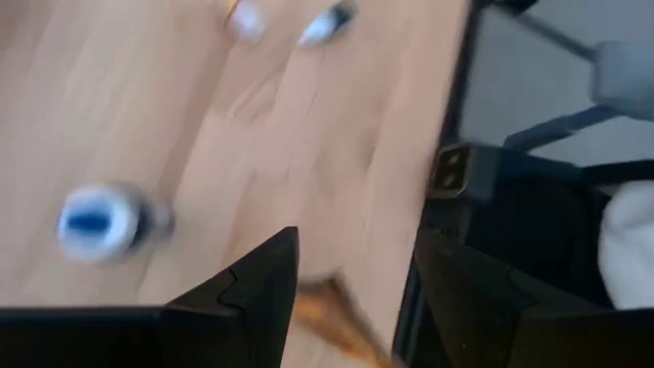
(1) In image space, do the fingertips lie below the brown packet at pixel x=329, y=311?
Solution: No.
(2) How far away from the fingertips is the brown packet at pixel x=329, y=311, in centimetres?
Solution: About 16.8 cm straight-line.
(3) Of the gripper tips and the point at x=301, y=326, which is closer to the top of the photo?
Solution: The gripper tips are closer to the top edge than the point at x=301, y=326.
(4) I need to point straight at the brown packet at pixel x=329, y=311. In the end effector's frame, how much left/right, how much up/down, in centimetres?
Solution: The gripper should go 1.1 cm left and 12.4 cm down.
